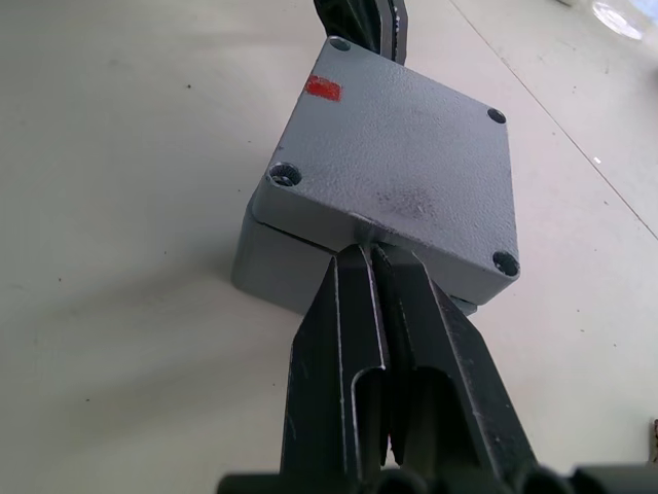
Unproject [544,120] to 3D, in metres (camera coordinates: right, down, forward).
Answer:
(0.163, -0.094, 0.304)

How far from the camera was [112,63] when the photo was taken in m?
0.196

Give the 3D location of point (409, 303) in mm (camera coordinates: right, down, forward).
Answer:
(14, 10, 70)

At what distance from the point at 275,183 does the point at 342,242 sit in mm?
23

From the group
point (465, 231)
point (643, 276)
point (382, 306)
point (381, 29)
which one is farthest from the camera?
point (643, 276)

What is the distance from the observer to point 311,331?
68mm

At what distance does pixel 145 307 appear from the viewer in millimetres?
137

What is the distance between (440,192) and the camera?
0.111m

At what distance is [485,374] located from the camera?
0.200 feet

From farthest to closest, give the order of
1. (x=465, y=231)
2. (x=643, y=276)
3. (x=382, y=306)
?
(x=643, y=276) → (x=465, y=231) → (x=382, y=306)

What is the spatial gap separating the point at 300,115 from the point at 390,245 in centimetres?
4.5

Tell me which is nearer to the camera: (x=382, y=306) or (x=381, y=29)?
(x=382, y=306)

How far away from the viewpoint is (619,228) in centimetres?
25.9

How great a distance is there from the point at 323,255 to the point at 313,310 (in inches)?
1.51

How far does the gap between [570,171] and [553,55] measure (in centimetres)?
17.6

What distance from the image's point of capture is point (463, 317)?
7.1cm

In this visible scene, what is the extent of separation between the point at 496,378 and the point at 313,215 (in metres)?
0.056

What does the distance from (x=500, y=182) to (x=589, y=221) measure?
0.170 m

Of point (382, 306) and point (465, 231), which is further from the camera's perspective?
point (465, 231)

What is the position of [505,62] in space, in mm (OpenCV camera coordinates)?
(147, -153, 336)

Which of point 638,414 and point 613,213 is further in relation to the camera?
point 613,213

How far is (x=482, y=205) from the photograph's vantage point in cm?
11.4

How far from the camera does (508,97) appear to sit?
305 millimetres
